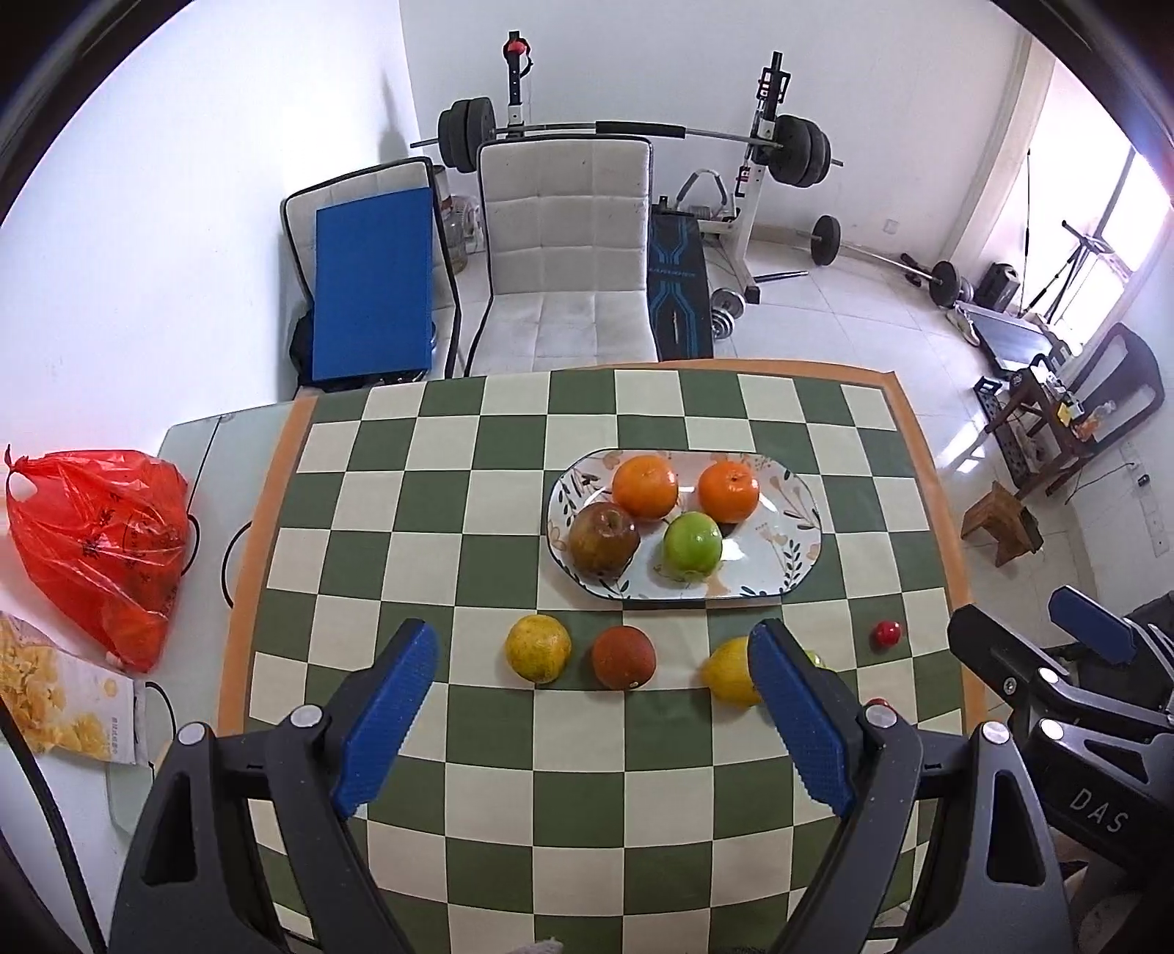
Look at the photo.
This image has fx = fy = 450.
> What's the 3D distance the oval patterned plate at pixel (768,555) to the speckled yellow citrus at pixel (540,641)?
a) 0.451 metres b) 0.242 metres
b) 0.242 metres
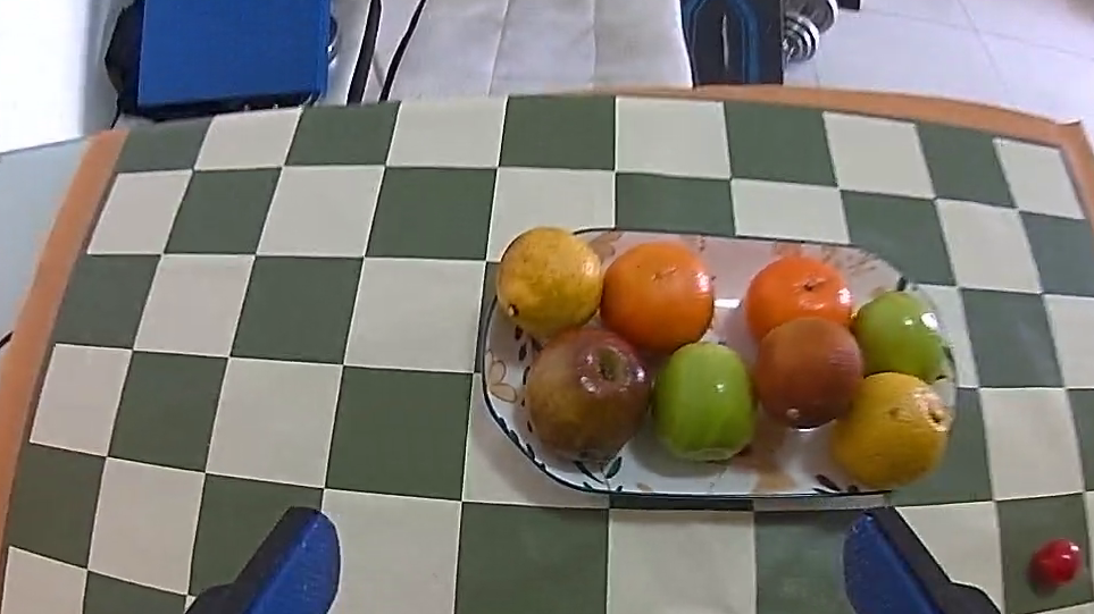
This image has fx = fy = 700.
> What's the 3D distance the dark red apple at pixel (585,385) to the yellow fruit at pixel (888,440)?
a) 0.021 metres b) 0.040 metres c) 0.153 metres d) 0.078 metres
c) 0.153 metres
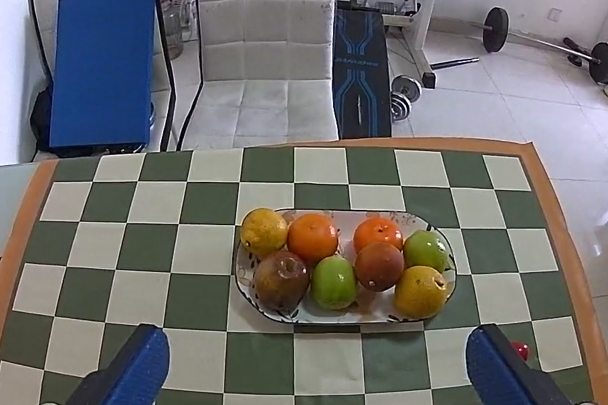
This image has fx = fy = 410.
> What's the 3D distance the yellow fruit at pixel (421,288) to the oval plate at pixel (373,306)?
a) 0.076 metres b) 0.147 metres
a) 0.076 metres
